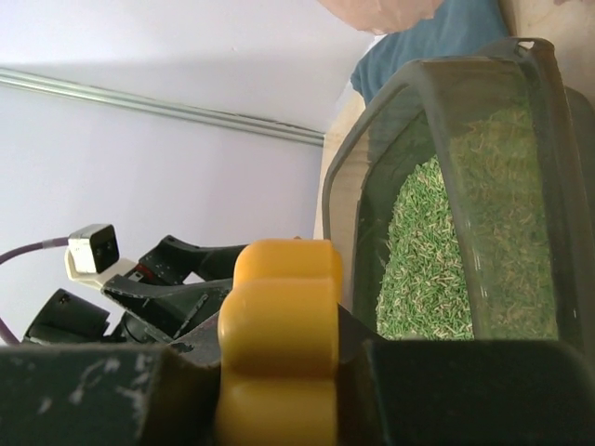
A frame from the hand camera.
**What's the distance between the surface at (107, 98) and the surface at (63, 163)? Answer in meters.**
0.191m

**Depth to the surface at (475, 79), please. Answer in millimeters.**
190mm

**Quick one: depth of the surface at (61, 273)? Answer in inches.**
32.4in

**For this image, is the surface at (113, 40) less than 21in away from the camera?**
no

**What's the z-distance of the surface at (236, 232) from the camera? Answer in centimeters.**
93.0cm

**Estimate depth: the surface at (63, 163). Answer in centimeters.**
86.3cm

